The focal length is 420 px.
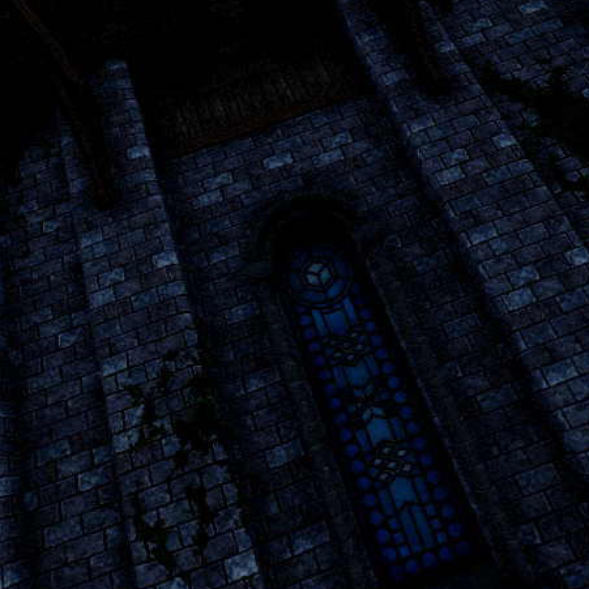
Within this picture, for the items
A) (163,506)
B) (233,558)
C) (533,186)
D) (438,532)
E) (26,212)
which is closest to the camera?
(233,558)

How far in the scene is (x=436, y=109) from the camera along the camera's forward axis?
4.76 meters

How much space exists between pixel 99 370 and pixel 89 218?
1691 mm

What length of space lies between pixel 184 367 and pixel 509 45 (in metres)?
5.56

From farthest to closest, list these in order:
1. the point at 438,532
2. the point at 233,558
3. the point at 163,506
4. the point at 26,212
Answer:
the point at 26,212 > the point at 438,532 > the point at 163,506 > the point at 233,558

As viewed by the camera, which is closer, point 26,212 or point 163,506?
point 163,506

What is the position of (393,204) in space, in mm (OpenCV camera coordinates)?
(1123, -1004, 4707)

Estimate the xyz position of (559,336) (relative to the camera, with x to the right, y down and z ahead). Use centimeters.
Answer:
(241, 38, 367)

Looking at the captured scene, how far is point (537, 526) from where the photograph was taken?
3391mm

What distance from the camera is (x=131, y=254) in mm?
4560

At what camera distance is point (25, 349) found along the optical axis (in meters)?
4.63

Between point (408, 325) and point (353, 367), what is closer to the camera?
point (408, 325)

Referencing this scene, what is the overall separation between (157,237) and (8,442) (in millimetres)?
2491

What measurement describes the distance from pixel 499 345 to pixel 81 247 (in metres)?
4.48

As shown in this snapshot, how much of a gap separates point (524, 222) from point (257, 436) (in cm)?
337

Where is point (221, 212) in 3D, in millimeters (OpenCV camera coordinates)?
(-842, -946, 4958)

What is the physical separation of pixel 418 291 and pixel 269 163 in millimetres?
2356

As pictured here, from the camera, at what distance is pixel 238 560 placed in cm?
335

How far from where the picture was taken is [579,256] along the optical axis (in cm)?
392

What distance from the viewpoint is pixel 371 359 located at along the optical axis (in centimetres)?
455

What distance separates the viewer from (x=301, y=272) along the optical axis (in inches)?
198

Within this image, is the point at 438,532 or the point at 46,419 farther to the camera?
the point at 46,419

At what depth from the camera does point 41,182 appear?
546cm
